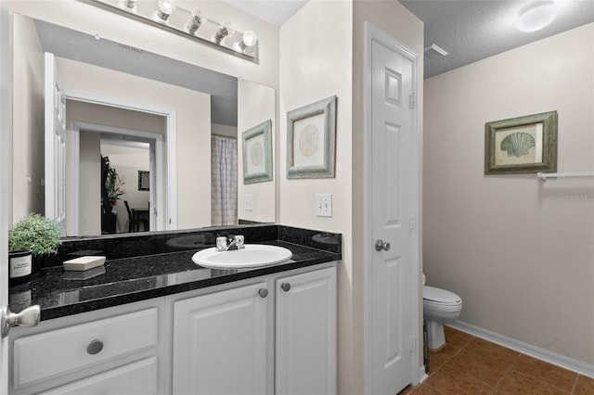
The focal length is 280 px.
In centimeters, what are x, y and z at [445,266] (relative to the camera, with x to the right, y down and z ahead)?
(139, 65, 266)

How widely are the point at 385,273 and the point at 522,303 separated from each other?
1.43 metres

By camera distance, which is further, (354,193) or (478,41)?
(478,41)

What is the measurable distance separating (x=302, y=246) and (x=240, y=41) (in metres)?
1.32

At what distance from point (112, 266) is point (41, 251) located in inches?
9.9

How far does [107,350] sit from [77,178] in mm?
827

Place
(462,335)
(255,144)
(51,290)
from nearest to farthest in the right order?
(51,290) → (255,144) → (462,335)

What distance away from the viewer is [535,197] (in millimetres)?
2139

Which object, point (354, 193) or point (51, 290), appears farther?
point (354, 193)

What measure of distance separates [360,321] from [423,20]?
1.93 metres

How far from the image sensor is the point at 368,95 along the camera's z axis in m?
1.51

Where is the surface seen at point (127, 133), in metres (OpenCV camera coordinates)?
(-0.85, -0.33, 1.43)

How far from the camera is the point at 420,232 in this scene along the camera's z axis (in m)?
1.89

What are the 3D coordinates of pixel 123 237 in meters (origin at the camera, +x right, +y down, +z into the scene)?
(-0.85, 0.20, 1.40)

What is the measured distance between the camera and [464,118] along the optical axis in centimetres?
252

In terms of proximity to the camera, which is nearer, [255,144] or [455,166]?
[255,144]

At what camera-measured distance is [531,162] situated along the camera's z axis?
2.15 metres

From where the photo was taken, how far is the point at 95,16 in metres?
1.33

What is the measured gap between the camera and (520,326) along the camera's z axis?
7.27 ft

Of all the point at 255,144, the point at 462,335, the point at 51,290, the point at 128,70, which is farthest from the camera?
the point at 462,335

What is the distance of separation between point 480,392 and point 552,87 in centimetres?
215

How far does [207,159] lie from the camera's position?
5.65 feet

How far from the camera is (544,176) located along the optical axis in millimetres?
2057
